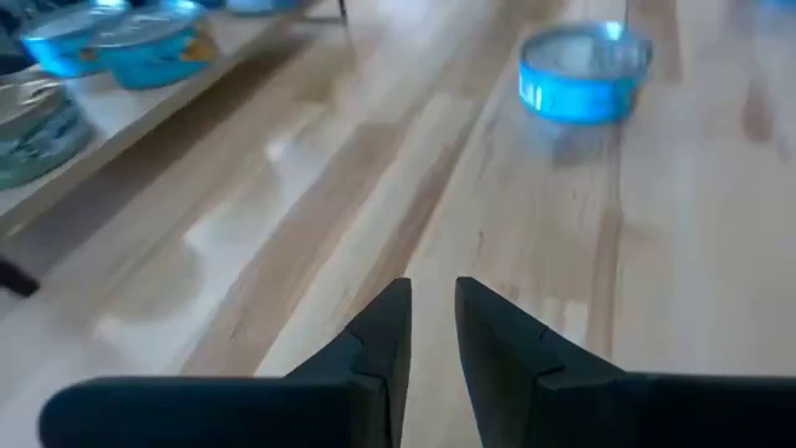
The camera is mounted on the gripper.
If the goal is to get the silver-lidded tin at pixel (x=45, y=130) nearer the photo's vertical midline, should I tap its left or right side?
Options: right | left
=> left
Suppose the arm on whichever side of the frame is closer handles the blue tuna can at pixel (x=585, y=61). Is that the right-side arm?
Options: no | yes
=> yes
